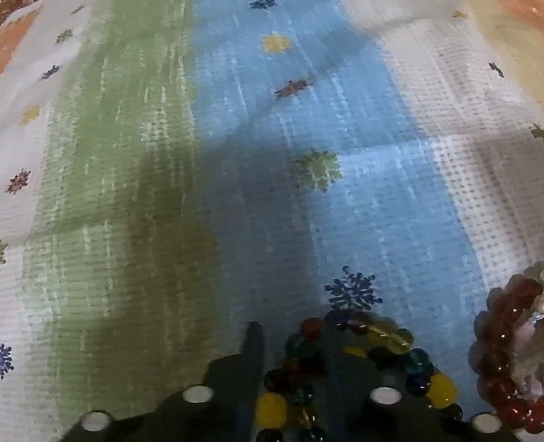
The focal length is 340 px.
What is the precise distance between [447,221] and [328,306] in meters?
0.066

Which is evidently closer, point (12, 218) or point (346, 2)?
point (12, 218)

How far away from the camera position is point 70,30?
25.3 cm

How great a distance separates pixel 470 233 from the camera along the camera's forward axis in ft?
0.430

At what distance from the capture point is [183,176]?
0.160 metres

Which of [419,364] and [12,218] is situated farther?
[12,218]

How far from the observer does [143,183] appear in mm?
161

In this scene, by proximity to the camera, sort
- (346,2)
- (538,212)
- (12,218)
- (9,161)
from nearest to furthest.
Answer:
(538,212) → (12,218) → (9,161) → (346,2)

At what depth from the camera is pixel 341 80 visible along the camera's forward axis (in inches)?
6.85

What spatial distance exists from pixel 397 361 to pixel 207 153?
0.420ft

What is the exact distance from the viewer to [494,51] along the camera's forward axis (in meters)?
0.183

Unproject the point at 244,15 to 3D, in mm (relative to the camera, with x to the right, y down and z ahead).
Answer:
(-22, -156, 220)

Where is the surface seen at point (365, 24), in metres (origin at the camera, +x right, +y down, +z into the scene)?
(0.064, -0.140, 0.203)

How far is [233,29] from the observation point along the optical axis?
0.212 meters

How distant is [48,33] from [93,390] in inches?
14.07

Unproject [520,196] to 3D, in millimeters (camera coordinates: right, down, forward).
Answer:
(124, -15, 135)

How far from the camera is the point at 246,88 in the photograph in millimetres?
182

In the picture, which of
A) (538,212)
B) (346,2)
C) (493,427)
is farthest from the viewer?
(346,2)

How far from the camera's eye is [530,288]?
0.375 feet

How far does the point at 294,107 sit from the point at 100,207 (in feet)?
0.365

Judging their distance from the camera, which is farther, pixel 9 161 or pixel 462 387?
pixel 9 161

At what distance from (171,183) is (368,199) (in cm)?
9.3

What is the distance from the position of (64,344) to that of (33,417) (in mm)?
44
